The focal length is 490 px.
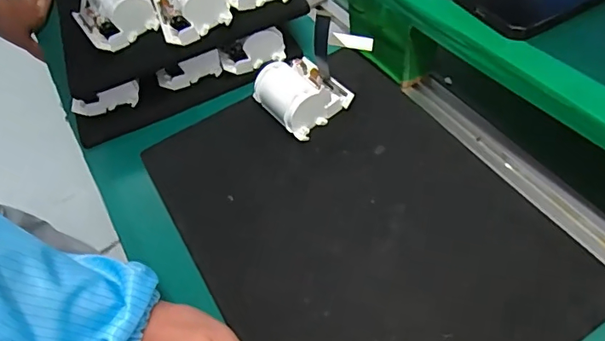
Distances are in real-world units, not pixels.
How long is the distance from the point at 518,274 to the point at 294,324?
16.4 cm

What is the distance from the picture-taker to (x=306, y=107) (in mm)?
448

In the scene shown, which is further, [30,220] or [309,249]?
[30,220]

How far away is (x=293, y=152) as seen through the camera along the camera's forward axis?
0.451 metres

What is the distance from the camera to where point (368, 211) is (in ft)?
1.325

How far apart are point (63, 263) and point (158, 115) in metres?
0.236

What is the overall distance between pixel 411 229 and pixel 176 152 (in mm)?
242

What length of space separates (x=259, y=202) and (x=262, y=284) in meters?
0.076

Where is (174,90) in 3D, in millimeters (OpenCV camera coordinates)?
(-138, -86, 525)

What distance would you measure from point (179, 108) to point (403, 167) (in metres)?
0.253

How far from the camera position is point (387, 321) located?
1.124ft

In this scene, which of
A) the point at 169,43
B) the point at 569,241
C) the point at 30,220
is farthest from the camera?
the point at 30,220

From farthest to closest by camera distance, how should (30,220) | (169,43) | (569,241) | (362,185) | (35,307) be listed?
(30,220) > (169,43) > (362,185) > (569,241) > (35,307)

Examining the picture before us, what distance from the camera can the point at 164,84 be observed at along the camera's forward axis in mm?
518

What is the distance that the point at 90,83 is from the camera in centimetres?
48.9

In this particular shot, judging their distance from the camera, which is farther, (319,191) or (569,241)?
(319,191)

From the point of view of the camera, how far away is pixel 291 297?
1.205 feet

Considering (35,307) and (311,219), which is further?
(311,219)

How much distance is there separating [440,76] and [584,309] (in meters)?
0.260

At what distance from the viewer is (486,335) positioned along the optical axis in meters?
0.327

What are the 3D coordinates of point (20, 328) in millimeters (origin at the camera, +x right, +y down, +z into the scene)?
(-163, 92, 282)

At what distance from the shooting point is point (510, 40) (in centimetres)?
36.8

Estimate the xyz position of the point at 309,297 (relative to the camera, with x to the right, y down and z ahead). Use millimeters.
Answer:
(5, 95, 364)
